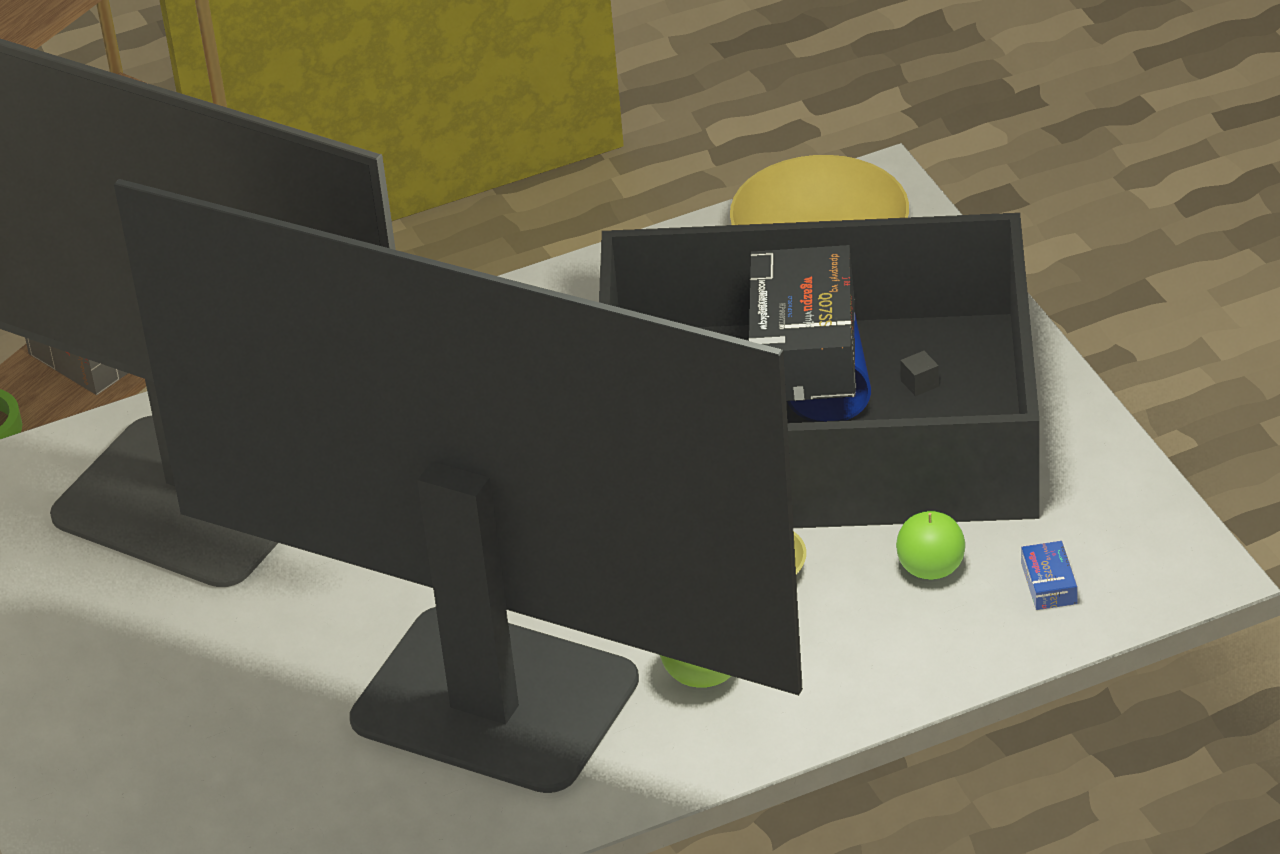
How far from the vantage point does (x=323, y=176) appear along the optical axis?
3.17 meters

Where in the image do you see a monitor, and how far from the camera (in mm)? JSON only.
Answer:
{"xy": [476, 471], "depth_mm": 3151}

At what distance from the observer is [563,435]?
3.07 meters

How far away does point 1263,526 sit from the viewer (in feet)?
14.70

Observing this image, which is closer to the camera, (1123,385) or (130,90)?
(130,90)

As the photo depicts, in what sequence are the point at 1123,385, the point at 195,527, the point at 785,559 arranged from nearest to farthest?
the point at 785,559, the point at 195,527, the point at 1123,385

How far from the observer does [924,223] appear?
3.62m

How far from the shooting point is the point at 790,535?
119.33 inches

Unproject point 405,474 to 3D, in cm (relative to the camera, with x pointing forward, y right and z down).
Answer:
(319.5, -19.7, 4.0)

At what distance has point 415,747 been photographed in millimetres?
3296

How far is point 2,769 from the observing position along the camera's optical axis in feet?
10.90

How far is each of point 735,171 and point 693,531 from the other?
80.01 inches

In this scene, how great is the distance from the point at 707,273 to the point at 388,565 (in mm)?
541

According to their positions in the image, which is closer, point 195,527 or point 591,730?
point 591,730

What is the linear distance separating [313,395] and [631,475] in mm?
298

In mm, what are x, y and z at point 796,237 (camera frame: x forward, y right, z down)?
(3629, 150, -181)

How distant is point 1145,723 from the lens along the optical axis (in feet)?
13.96

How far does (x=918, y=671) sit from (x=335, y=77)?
1.77 meters
